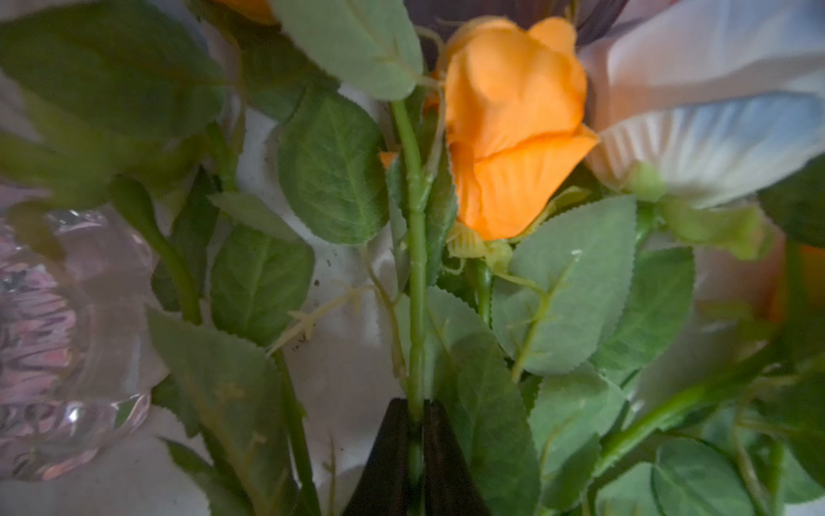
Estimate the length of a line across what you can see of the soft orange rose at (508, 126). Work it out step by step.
Actual span ≈ 3.7 cm
Opposite edges: (446, 136), (583, 116)
Span in pixels = √((583 − 446)² + (136 − 116)²) = 138 px
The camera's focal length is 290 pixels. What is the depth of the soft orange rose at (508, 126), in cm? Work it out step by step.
Depth = focal length × actual span ÷ span in pixels = 290 × 3.7 ÷ 138 = 7.8 cm
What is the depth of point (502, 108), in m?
0.071
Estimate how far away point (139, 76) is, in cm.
7.5
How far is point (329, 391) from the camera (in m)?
0.111
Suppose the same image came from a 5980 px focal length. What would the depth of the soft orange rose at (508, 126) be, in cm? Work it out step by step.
Depth = focal length × actual span ÷ span in pixels = 5980 × 3.7 ÷ 138 = 160.3 cm
